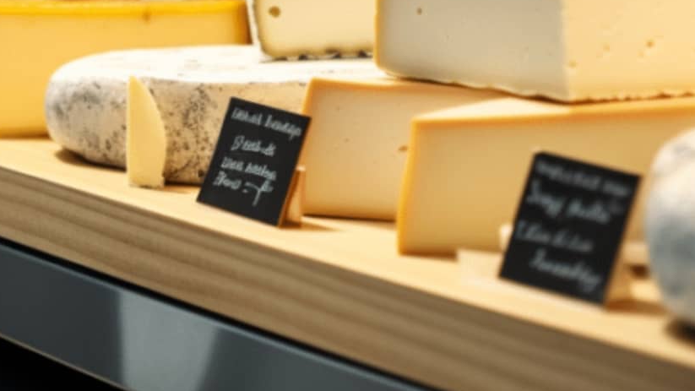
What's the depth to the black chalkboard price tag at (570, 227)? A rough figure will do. It's 127 cm away.
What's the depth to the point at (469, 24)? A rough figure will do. It's 145 cm away.
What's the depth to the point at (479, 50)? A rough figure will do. It's 144 cm away.
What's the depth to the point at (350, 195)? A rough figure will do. It's 146 cm away.
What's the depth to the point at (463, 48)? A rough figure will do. It's 145 cm away.
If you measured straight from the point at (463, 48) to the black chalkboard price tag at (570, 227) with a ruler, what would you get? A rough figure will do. 20 cm
